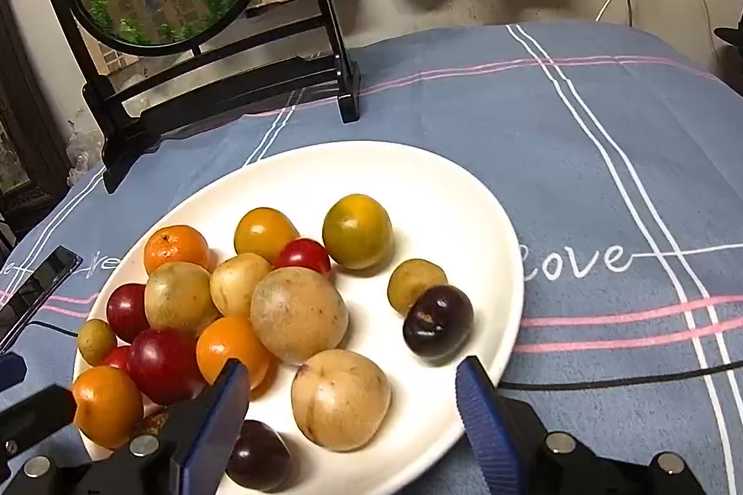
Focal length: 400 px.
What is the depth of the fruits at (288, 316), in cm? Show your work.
Actual size ~ 4.1 cm
Endpoints: (254, 331), (340, 294)
Apparent size = sqrt((340 - 254)**2 + (331 - 294)**2) = 94 px
Distance from the camera = focal length * actual size / apparent size = 400 * 4.1 / 94 = 17.4 cm
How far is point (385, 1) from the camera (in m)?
0.883
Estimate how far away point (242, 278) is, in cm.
19.5
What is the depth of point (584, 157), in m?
0.239
